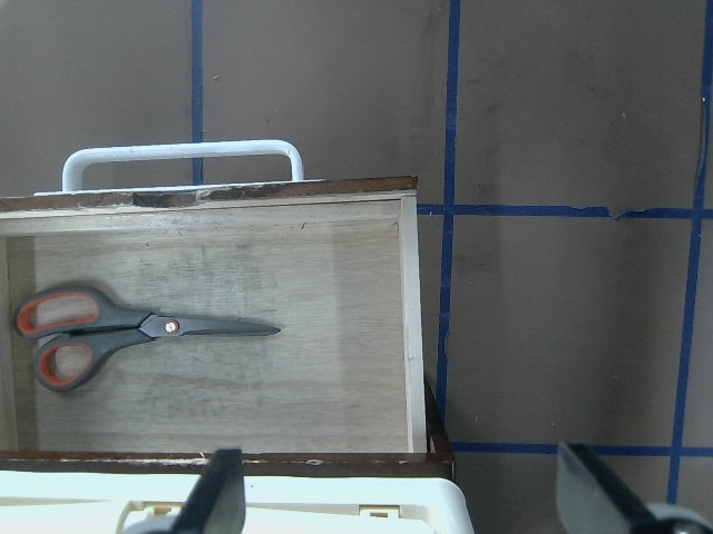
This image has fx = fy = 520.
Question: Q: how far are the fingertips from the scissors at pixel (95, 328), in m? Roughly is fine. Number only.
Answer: 0.30

